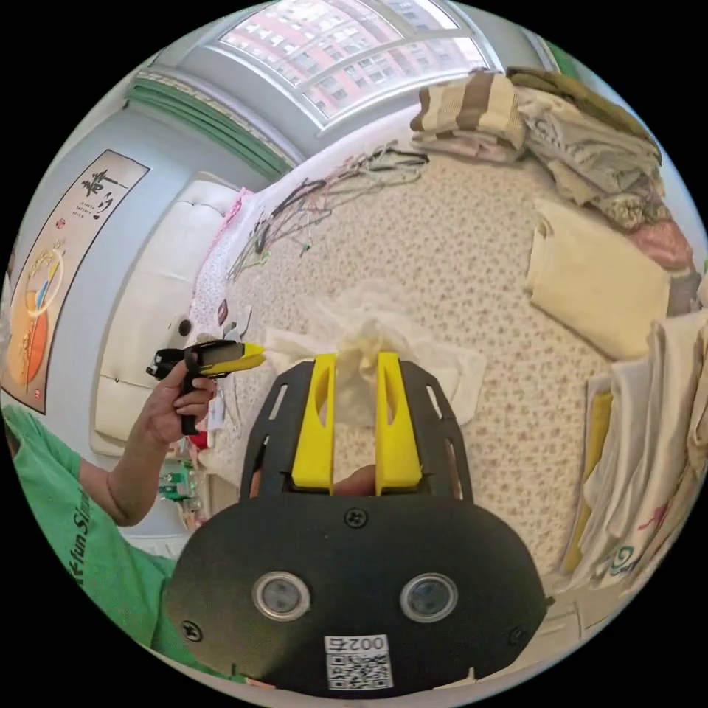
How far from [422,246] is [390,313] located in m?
0.195

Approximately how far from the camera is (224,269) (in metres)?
1.169

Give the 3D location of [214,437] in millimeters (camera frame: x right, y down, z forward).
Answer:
(-643, 362, 765)

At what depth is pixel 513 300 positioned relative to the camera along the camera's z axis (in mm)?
305

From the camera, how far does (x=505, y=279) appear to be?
1.048 feet

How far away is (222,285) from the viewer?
1.144m

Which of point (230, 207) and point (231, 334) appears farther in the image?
point (230, 207)

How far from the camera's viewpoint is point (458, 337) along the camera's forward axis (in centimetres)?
35.3

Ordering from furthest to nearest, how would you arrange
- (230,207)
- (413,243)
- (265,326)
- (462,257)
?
(230,207) → (265,326) → (413,243) → (462,257)

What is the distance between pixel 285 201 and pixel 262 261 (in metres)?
0.436

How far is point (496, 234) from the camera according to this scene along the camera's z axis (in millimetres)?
344

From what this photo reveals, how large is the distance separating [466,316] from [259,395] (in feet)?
2.080

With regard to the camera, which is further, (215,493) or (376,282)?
(215,493)

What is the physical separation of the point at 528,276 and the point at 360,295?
370mm

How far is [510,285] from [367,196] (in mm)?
589

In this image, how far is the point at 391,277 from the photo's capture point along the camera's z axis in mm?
466

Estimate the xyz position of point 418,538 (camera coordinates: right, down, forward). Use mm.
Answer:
(16, 46, 39)

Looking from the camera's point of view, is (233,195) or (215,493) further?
(233,195)

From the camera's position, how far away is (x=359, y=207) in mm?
616

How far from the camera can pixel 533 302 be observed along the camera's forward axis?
273mm

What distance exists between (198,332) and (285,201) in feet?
3.177

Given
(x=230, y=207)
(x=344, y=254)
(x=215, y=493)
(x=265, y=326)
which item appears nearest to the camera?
(x=344, y=254)

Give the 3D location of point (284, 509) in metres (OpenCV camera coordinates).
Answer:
(-0.020, 0.041, 0.045)
